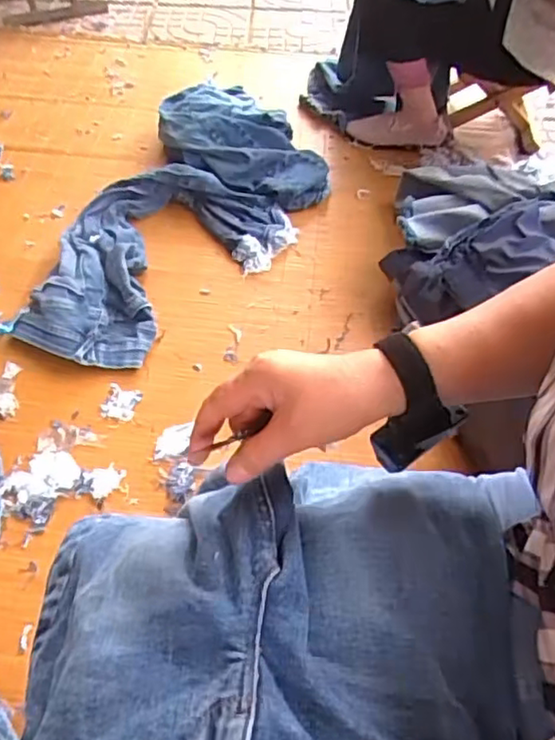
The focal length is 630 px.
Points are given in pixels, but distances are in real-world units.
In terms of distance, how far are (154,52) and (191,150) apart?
704mm

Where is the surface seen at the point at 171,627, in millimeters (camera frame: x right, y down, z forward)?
(-63, 152, 383)

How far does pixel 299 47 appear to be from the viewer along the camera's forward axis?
206.6cm

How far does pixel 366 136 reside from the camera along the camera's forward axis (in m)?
1.612

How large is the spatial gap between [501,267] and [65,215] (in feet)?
2.974

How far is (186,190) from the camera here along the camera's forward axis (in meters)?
1.349

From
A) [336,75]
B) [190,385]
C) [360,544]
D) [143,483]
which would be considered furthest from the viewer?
[336,75]

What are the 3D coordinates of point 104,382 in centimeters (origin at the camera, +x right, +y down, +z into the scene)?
(-29.5, 2.1, 107.6)

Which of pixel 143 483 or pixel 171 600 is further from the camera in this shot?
pixel 143 483

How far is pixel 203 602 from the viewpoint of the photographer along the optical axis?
376mm

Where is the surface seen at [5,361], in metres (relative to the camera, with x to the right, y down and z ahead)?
(-0.475, -0.016, 1.096)

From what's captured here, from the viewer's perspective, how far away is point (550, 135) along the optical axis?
171.6cm

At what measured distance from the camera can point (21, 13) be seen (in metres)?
1.945

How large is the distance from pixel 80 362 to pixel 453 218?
70.8 centimetres

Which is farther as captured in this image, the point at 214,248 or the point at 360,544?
the point at 214,248

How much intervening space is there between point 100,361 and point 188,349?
0.513ft

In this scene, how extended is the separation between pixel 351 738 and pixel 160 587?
0.138 metres

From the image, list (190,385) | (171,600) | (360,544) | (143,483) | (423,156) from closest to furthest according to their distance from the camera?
(171,600), (360,544), (143,483), (190,385), (423,156)

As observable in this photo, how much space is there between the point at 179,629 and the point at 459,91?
5.523ft

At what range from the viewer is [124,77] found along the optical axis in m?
1.788

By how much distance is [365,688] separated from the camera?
1.242ft

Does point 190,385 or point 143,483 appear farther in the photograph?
point 190,385

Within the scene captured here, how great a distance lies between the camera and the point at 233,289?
1.245 meters
